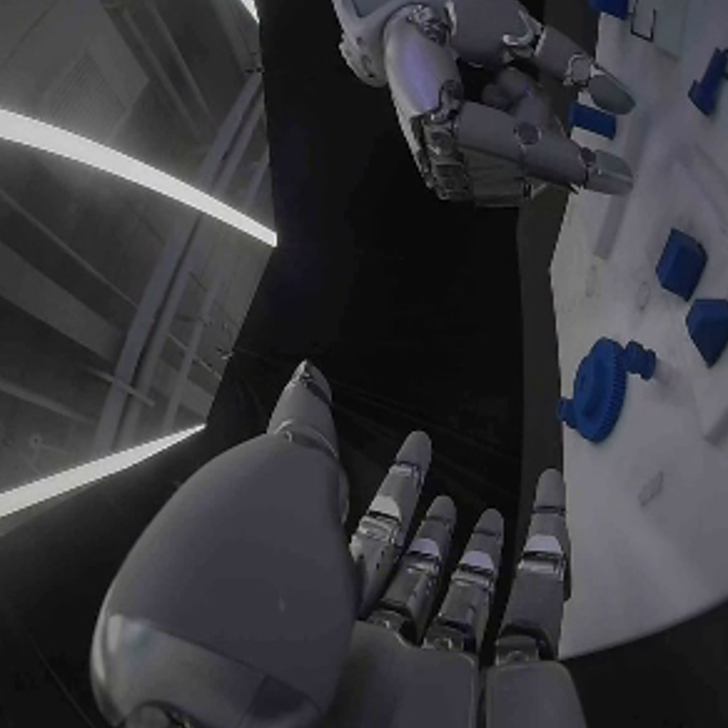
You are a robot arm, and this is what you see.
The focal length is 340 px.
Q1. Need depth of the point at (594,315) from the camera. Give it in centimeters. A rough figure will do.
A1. approximately 26 cm

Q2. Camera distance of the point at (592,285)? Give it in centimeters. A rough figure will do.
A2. approximately 27 cm

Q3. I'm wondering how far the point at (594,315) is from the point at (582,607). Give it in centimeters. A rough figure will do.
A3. approximately 18 cm

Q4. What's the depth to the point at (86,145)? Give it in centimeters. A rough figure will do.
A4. approximately 103 cm

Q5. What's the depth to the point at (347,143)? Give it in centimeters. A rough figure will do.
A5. approximately 135 cm

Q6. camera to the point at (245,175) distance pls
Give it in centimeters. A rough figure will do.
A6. approximately 278 cm

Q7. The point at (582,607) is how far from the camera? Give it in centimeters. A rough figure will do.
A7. approximately 18 cm

